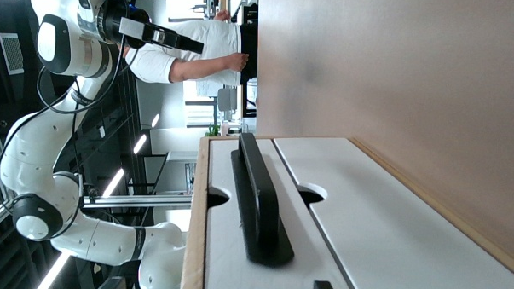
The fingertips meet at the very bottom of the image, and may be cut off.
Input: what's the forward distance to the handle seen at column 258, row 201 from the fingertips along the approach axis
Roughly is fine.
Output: 5 centimeters
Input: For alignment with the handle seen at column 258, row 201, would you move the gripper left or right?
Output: Right
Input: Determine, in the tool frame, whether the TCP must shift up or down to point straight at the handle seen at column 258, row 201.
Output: Up
